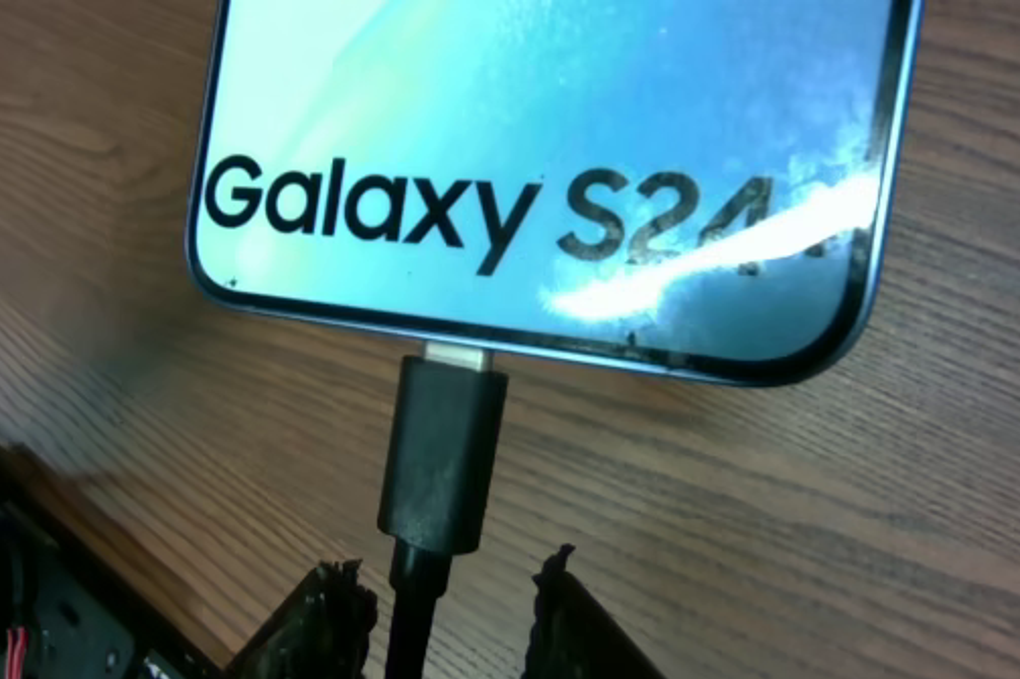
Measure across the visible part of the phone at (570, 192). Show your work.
Real span ~ 7.4 cm
Opposite edges: (191, 192), (891, 192)
Span in pixels = 891 - 191 = 700 px
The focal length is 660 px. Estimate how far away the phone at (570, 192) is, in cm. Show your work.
Distance from the camera = focal length * real span / span in pixels = 660 * 7.4 / 700 = 7.0 cm
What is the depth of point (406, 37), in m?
0.07
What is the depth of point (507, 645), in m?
0.26
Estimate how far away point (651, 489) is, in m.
0.25
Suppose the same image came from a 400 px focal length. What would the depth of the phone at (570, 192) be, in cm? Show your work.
Distance from the camera = focal length * real span / span in pixels = 400 * 7.4 / 700 = 4.2 cm
